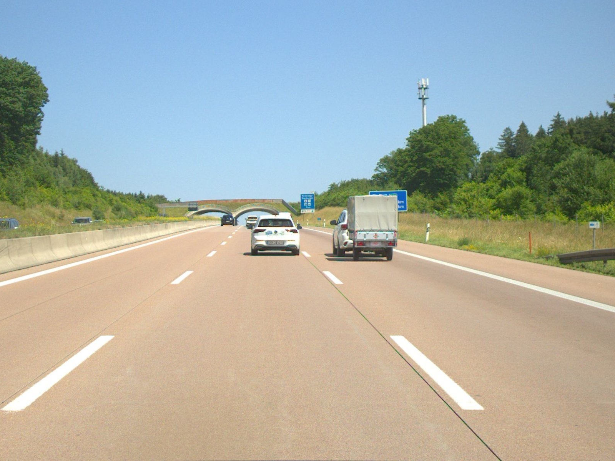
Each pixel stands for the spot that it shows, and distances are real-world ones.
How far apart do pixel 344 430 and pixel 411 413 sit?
3.11 ft

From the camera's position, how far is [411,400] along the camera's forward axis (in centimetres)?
1055

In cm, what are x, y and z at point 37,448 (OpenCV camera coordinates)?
(-174, 139, 847)

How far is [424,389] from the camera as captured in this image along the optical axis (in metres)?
11.3

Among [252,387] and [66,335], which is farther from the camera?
[66,335]

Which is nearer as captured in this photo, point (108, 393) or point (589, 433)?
point (589, 433)

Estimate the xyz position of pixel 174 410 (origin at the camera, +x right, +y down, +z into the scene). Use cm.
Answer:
(-100, 135, 992)

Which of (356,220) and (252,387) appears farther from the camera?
(356,220)

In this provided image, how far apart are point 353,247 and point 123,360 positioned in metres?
31.6

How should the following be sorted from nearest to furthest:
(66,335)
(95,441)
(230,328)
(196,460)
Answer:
1. (196,460)
2. (95,441)
3. (66,335)
4. (230,328)

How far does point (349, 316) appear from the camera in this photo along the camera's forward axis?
61.7ft

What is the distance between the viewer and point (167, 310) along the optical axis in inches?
776

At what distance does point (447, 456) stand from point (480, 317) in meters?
10.7

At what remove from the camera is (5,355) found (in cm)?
1365

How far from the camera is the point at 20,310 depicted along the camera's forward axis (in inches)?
761

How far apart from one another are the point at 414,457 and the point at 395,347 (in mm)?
6476

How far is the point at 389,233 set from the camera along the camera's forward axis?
40.0m

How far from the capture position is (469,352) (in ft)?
46.1

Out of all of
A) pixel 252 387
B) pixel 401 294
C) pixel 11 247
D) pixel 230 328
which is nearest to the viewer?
pixel 252 387

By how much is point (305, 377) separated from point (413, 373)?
1.04 m

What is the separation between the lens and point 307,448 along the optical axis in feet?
27.7

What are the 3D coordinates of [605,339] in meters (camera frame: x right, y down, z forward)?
(3.53, 1.28, 15.68)

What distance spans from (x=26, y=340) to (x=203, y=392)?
4680 millimetres
